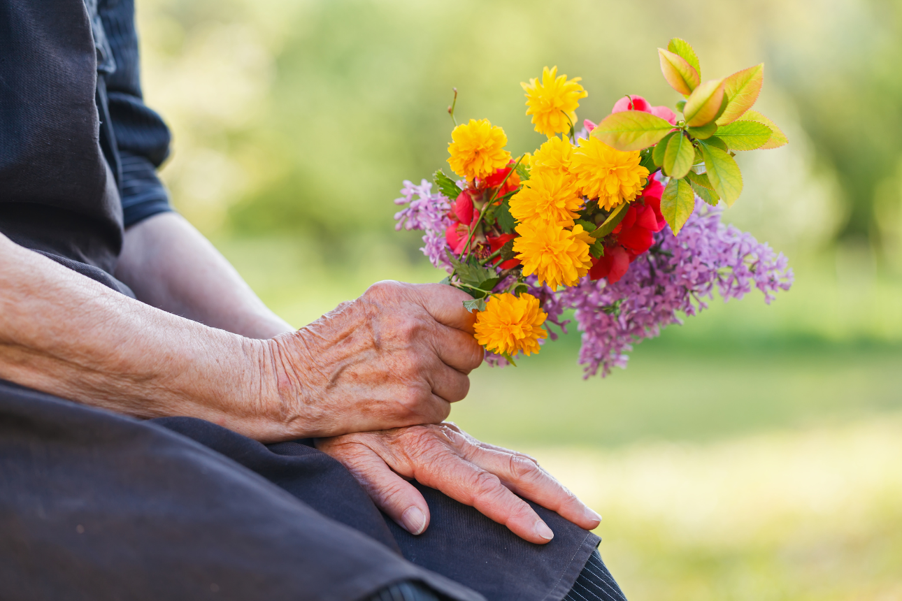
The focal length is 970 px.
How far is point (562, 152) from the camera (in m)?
0.479
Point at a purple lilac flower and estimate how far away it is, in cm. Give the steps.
Position in the image: (672, 286)
Opposite edges: (580, 329), (766, 244)
Size in the image = √((766 - 580)² + (329 - 244)²) = 205 px
Actual size ≈ 11.6 cm
Distance = focal length × actual size / size in the image = 970 × 11.6 / 205 = 54.9 cm
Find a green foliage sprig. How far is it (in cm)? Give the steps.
Position in the image: (696, 133)
Opposite edges: (662, 212), (756, 65)
Size in the image = √((756 - 662)² + (212 - 65)²) = 174 px
Actual size ≈ 8.3 cm
Distance = focal length × actual size / size in the image = 970 × 8.3 / 174 = 46.3 cm
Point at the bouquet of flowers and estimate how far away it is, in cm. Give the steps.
Position in the image: (600, 214)
Opposite edges: (435, 265), (784, 143)
Size in the image = √((784 - 435)² + (265 - 143)²) = 370 px
Actual size ≈ 18.8 cm
Distance = focal length × actual size / size in the image = 970 × 18.8 / 370 = 49.3 cm
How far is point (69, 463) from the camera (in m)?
0.403
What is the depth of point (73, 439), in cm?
40.6
